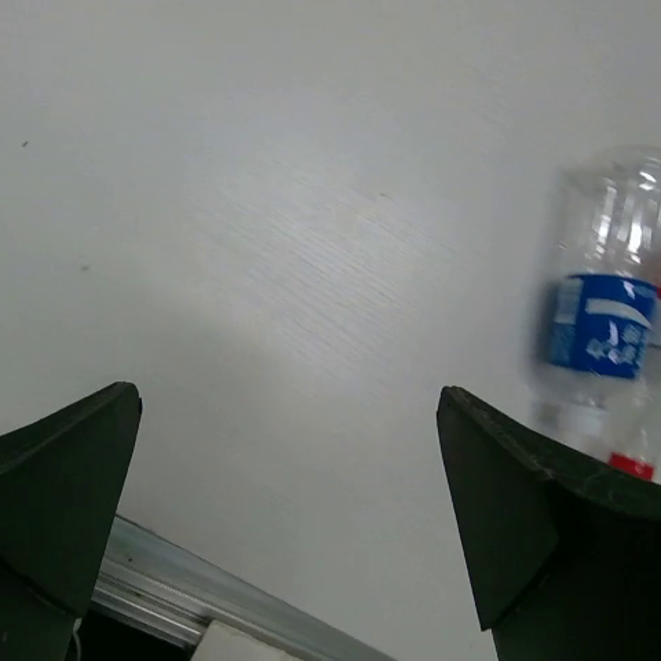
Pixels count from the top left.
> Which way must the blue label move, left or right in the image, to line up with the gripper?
left
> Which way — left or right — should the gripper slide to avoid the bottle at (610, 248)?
left
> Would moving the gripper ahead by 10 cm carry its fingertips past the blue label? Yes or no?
no
